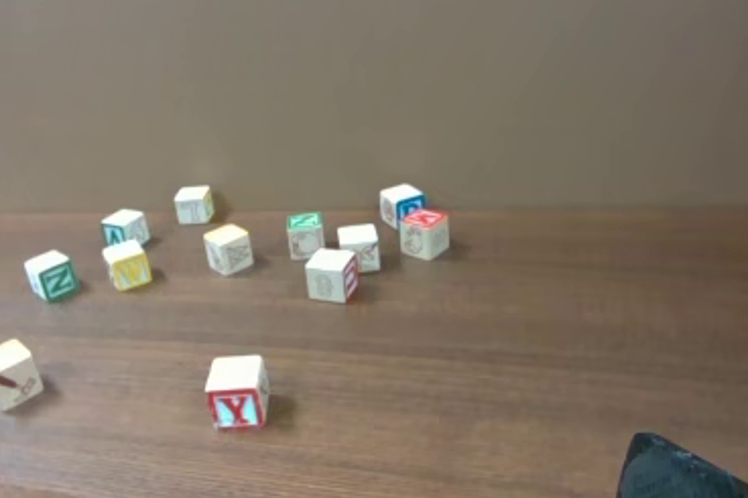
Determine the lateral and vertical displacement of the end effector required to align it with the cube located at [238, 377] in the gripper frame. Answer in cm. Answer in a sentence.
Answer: You'd move 3.9 cm to the left and 16.9 cm down.
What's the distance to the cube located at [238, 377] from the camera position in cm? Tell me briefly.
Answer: Approximately 38.1 cm.
